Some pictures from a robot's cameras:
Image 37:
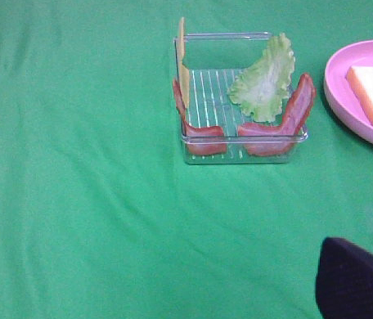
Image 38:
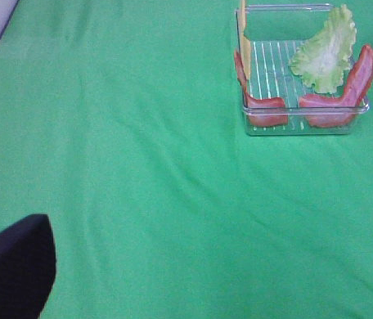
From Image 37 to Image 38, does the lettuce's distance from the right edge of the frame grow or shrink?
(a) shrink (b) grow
a
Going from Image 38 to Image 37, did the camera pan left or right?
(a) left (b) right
b
